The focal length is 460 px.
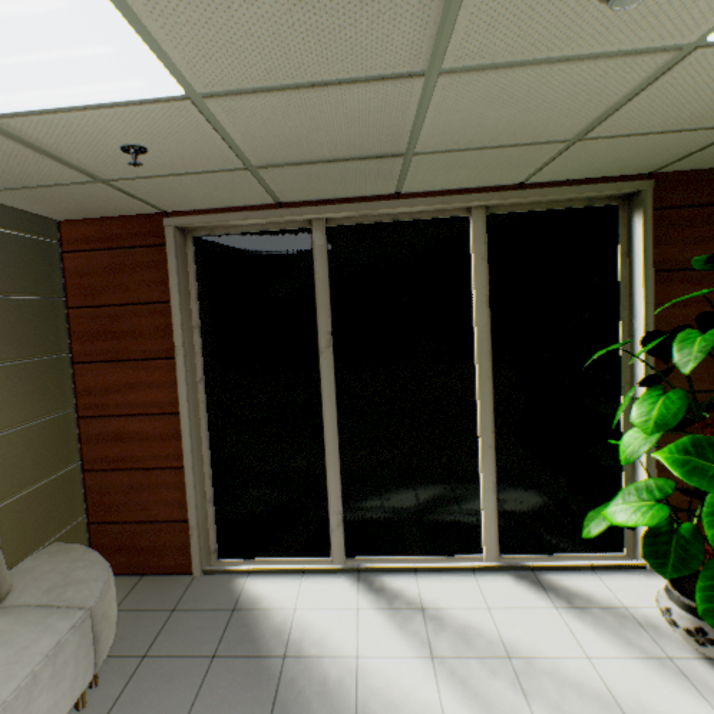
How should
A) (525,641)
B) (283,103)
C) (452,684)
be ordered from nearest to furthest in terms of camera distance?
(283,103), (452,684), (525,641)

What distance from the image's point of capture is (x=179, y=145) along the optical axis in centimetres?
238

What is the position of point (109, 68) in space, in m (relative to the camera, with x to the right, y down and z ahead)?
(-0.91, -1.07, 1.59)

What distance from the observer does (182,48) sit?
1513 millimetres

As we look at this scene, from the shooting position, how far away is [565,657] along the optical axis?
10.4ft

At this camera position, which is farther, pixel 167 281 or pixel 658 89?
pixel 167 281

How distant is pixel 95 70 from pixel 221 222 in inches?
90.6

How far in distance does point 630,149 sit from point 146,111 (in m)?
2.98

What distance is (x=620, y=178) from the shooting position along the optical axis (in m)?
3.81

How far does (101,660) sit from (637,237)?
5.01 m

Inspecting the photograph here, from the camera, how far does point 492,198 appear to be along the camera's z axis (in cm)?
381

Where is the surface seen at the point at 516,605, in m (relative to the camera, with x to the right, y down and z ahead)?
(1.21, 1.91, 3.71)

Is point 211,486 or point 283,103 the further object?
point 211,486

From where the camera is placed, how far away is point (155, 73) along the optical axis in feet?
5.44

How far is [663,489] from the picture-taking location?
3012 mm

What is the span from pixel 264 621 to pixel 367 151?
11.4 ft

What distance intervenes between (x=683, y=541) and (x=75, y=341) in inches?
190

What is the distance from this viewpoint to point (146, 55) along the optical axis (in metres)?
1.53

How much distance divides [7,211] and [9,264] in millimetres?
410

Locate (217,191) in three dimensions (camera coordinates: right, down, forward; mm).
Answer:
(-1058, -1245, 3325)

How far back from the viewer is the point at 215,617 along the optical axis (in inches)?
143

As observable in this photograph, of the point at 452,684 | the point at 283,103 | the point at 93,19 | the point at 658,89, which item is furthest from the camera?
the point at 452,684
